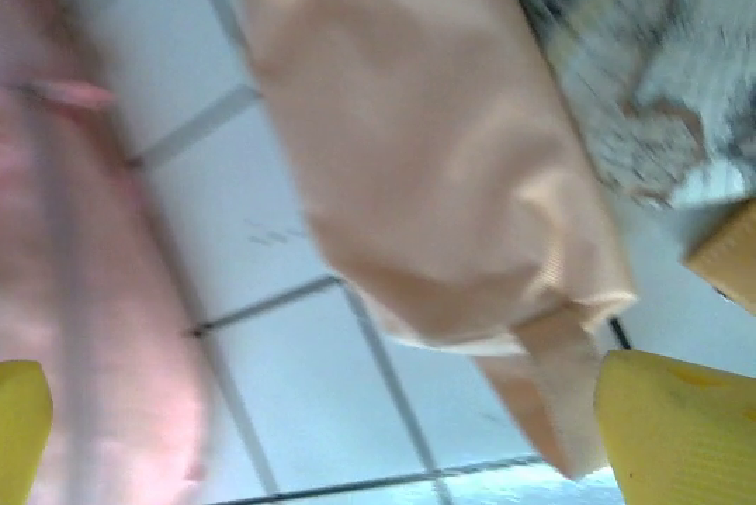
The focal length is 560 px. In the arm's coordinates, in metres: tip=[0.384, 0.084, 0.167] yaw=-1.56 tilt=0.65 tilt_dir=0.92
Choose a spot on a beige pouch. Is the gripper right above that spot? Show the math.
Beige pouch: at (419, 118)
Spot straight below the gripper: (491, 251)
Error right in the image ~ -0.029 m
Error up in the image ~ 0.048 m
Image right, in the arm's axes = (cos(yaw), sin(yaw)) = (cos(-1.56), sin(-1.56)) = (0.011, -1.000)
Image up, in the arm's axes = (-sin(yaw), cos(yaw)) = (1.000, 0.011)
Move = error right * image right + error up * image up = -0.029 * (0.011, -1.000) + 0.048 * (1.000, 0.011) = (0.048, 0.030) m
Goal = tip + move = (0.384, 0.084) + (0.048, 0.030) = (0.432, 0.114) m
Length of the move = sqrt(0.048**2 + 0.030**2) = 0.057 m
Lined up (within 0.02 m)? 0.057 >= 0.02, so no
